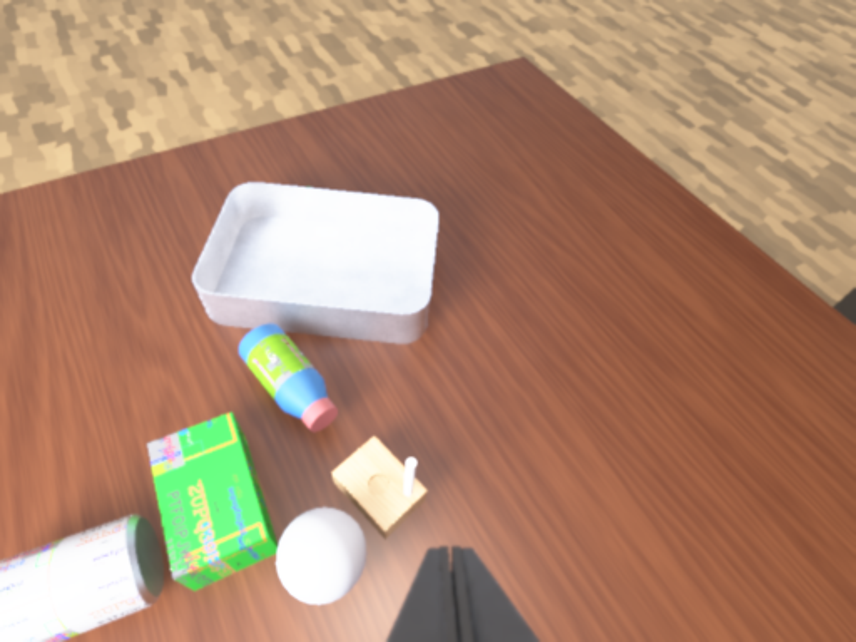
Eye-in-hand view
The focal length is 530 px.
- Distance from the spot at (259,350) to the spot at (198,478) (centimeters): 13 centimetres
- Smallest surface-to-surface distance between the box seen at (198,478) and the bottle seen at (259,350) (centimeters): 4 centimetres
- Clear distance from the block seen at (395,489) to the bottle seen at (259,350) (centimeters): 4 centimetres
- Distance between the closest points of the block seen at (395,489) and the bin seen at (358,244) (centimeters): 12 centimetres
